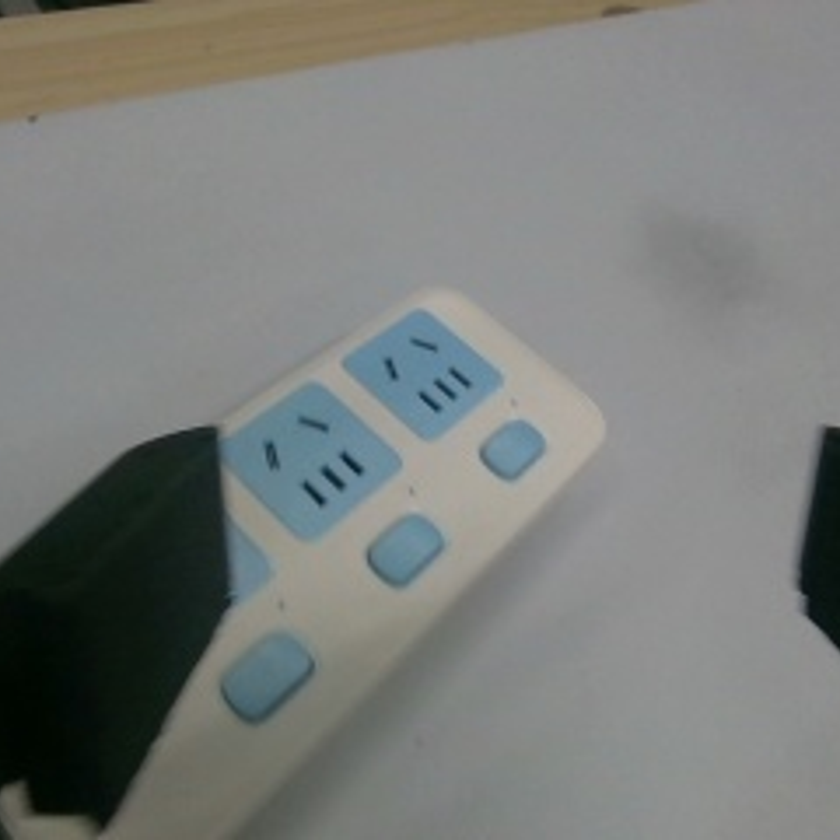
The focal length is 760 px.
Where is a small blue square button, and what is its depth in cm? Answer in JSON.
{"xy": [404, 551], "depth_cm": 17.9}
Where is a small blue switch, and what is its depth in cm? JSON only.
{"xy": [264, 677], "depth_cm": 15.6}
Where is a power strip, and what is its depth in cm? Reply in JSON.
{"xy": [407, 446], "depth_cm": 19.5}
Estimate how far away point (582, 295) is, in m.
0.283
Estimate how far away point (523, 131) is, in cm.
33.1
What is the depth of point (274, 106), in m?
0.302
